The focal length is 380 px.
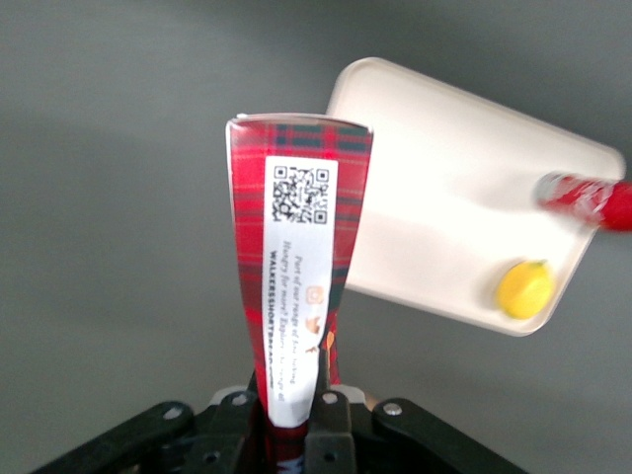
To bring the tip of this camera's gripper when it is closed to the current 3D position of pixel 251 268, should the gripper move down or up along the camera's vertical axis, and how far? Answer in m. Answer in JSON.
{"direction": "up", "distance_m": 0.046}

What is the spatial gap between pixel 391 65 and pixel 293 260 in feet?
1.309

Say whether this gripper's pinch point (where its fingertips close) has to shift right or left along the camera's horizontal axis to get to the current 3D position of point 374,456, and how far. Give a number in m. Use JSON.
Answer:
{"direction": "right", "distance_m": 0.028}

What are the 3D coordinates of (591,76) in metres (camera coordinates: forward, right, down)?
(0.452, 0.323, -0.197)

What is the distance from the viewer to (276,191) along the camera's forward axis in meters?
0.095

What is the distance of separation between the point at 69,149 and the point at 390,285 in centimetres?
41.6

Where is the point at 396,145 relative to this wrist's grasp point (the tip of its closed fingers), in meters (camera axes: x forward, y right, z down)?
(0.292, 0.105, -0.167)

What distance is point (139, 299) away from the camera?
1.585 ft

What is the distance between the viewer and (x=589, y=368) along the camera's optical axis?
56.6 cm

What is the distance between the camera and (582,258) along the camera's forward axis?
515 mm

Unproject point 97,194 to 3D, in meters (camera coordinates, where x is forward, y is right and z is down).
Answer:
(0.444, -0.258, -0.056)

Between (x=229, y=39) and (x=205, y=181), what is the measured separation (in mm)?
157

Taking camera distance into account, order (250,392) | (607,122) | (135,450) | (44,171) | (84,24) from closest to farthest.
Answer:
(135,450) → (250,392) → (84,24) → (44,171) → (607,122)

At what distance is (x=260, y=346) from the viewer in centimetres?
10.6

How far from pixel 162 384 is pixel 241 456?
0.493 metres

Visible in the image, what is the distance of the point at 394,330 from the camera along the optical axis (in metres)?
0.524

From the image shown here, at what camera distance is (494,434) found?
58.6 centimetres

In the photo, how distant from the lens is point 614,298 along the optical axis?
0.536 metres

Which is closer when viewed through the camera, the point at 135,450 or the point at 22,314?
the point at 135,450

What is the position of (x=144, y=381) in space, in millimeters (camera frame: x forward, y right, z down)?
(515, -235, 189)

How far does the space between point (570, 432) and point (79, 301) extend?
2.420 feet

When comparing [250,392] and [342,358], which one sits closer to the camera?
[250,392]

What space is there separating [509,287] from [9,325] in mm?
638

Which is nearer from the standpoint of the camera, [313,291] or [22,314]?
[313,291]

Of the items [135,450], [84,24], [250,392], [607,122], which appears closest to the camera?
[135,450]

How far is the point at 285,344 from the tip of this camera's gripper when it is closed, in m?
0.065

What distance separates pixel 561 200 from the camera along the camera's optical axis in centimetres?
42.7
